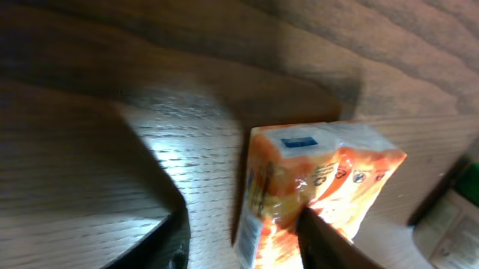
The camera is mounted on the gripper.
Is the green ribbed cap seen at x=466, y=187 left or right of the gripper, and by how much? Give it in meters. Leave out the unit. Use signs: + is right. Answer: 0.174
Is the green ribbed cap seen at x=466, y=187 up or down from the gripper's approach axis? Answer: down
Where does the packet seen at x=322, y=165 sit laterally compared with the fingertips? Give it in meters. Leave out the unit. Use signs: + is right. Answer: 0.026
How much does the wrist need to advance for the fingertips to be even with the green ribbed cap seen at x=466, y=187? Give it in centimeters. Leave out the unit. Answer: 7.8
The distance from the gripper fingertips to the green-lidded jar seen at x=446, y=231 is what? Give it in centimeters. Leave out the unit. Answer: 19.0
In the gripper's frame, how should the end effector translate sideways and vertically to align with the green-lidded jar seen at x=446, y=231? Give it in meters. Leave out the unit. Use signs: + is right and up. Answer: [0.161, -0.078]
